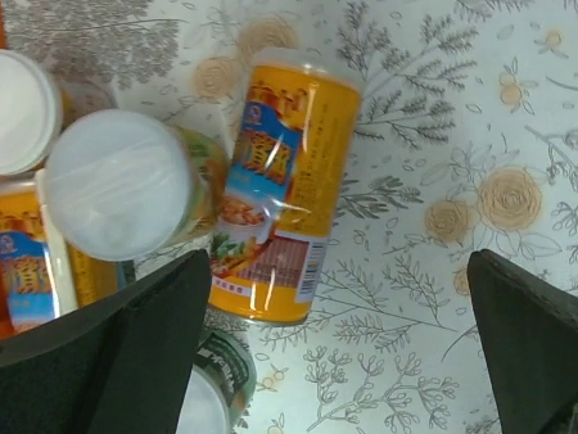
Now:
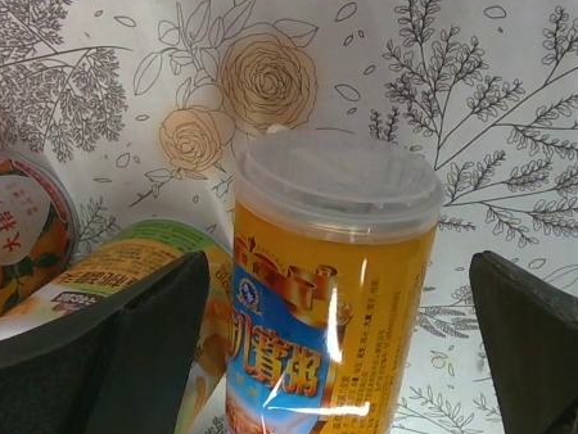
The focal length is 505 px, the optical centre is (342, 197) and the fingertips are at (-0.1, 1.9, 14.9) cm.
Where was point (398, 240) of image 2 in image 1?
[341, 84]
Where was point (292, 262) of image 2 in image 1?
[282, 87]
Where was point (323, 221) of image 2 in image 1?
[302, 64]
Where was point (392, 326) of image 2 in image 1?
[332, 141]
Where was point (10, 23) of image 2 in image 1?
[115, 2]
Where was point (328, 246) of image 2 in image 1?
[304, 77]
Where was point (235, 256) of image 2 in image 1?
[247, 100]
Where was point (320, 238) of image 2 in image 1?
[300, 72]
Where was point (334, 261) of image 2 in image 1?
[306, 86]
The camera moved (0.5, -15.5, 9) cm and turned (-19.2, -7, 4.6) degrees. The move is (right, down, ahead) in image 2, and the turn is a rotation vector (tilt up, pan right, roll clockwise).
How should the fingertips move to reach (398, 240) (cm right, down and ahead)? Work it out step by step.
Match in image 1: (341, 84)
Lens distortion: small
Without the rotation = (341, 84) rotated by (19.2, 7, -4.6) degrees = (390, -120)
Shift in y = -120 - 240 = -360 px
Pixels from centre = -120 - 197 = -317 px
Depth = (focal length · move down - pixels from centre · move ahead) / shift = (505 · (-15.5) - (-317) · 9) / (-360) = (-7827.5 - (-2853)) / (-360) = -4974.5 / (-360) = 13.8 cm
Right of the camera = (x - centre x) · depth / focal length = (398 - 342) · 13.8 / 505 = 1.5 cm
Down from the camera = (y - centre y) · depth / focal length = (240 - 197) · 13.8 / 505 = 1.2 cm
From the fingertips = (right, down, depth) - fingertips = (1.5, 1.2, 13.8) - (-0.1, 1.9, 14.9) = (1.6, -0.7, -1.1) cm
Would closing now pinch that exact spot? maybe
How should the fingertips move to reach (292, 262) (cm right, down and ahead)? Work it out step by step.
Match in image 1: (282, 87)
Lens distortion: small
Without the rotation = (282, 87) rotated by (19.2, 7, -4.6) degrees = (323, -107)
Shift in y = -107 - 262 = -369 px
Pixels from centre = -107 - 197 = -304 px
Depth = (focal length · move down - pixels from centre · move ahead) / shift = (505 · (-15.5) - (-304) · 9) / (-369) = (-7827.5 - (-2736)) / (-369) = -5091.5 / (-369) = 13.8 cm
Right of the camera = (x - centre x) · depth / focal length = (292 - 342) · 13.8 / 505 = -1.4 cm
Down from the camera = (y - centre y) · depth / focal length = (262 - 197) · 13.8 / 505 = 1.8 cm
From the fingertips = (right, down, depth) - fingertips = (-1.4, 1.8, 13.8) - (-0.1, 1.9, 14.9) = (-1.3, -0.1, -1.1) cm
Would closing now pinch that exact spot? yes
